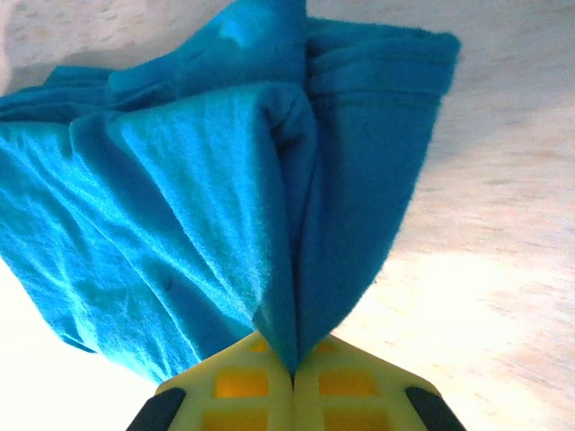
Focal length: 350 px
Query: Please identify which of the spot at (548, 22) and the spot at (494, 383) is nearest the camera.
1) the spot at (548, 22)
2) the spot at (494, 383)
Result: 1
Query: Tell me which of the spot at (370, 79) and the spot at (14, 320) sits nearer to the lens.
1) the spot at (370, 79)
2) the spot at (14, 320)
Result: 1
Query: I'm wondering how far the spot at (42, 228) is from the spot at (370, 79).
1) 20 cm
2) 11 cm
3) 6 cm
4) 3 cm
Result: 1
Query: Compute the depth difference, the spot at (465, 365) minus the spot at (513, 114).
1) 9 cm
2) 5 cm
Result: 2
Query: What's the camera's distance to the spot at (42, 228)?
1) 44 cm
2) 93 cm
3) 10 cm
4) 20 cm
Result: 4
Query: How far is the spot at (494, 383) from the spot at (465, 365)? No need to be exact.
Result: 2 cm
